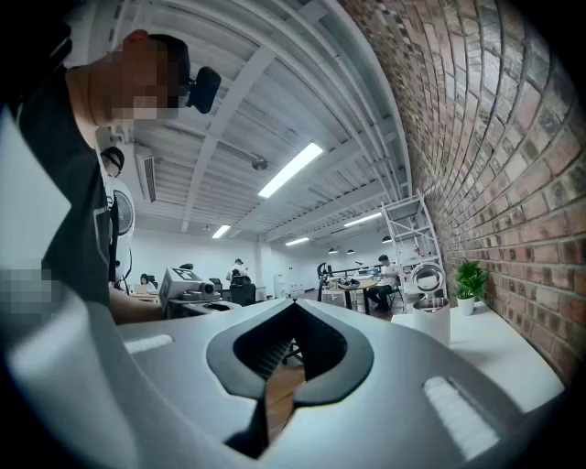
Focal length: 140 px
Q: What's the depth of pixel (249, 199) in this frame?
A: Close to 323 centimeters.
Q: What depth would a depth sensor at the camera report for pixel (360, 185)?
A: About 314 centimeters from the camera.
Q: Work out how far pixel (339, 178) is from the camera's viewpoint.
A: Estimated at 283 centimeters.
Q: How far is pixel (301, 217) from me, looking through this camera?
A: Approximately 447 centimeters.
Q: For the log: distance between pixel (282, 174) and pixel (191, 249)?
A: Estimated: 405 centimeters.
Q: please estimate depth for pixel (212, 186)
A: 254 centimeters, roughly.
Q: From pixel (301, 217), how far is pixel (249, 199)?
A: Around 185 centimeters, point to point.
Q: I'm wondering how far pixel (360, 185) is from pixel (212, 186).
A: Roughly 337 centimeters in a straight line.
